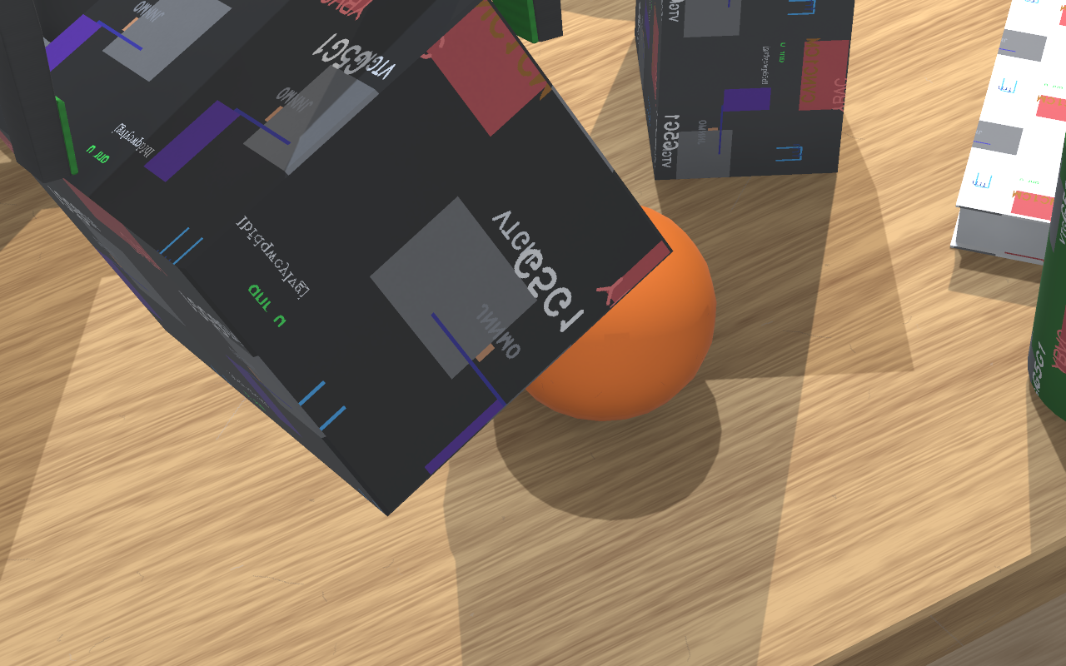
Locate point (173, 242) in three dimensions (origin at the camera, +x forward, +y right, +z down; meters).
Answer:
(0.573, -0.064, -0.016)

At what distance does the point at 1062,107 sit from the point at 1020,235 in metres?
0.059

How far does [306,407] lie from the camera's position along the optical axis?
23.02 inches

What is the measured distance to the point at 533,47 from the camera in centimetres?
119.9

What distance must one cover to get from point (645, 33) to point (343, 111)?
23.34 inches

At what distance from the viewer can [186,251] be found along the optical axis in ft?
1.863

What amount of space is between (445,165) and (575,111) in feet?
1.951

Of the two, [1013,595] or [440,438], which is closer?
[440,438]

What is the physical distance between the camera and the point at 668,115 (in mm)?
1126

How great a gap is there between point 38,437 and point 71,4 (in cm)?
16.5

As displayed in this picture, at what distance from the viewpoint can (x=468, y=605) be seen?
1.011 m

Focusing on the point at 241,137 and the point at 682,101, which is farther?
the point at 682,101

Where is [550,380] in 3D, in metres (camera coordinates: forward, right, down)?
(1.032, 0.005, 0.015)

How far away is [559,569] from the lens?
102.2cm

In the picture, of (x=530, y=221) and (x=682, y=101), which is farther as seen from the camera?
(x=682, y=101)

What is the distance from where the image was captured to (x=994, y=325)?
109.9 centimetres

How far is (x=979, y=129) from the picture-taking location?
113.9 centimetres

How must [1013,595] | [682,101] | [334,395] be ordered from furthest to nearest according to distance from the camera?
[682,101]
[1013,595]
[334,395]

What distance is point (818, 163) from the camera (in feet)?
3.764

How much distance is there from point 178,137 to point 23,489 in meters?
0.460

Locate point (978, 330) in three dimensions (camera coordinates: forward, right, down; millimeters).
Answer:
(1098, 152, -1)

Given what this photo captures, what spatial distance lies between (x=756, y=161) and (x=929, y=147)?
6.6 cm

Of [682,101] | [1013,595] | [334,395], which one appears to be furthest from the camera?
[682,101]
